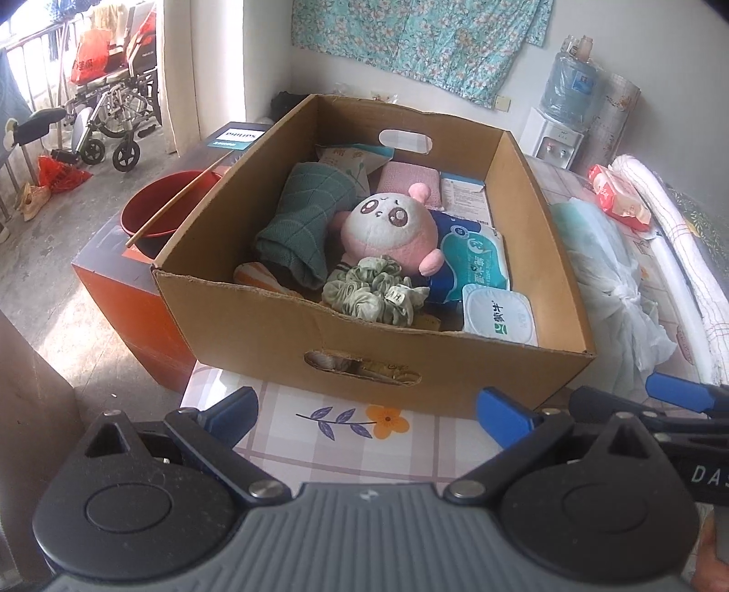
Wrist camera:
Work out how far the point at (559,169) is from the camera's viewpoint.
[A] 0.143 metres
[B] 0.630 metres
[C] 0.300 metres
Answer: [B] 0.630 metres
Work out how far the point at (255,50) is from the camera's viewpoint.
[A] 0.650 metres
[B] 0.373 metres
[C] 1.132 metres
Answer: [C] 1.132 metres
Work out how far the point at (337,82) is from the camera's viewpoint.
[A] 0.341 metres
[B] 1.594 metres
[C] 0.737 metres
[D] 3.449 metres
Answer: [B] 1.594 metres
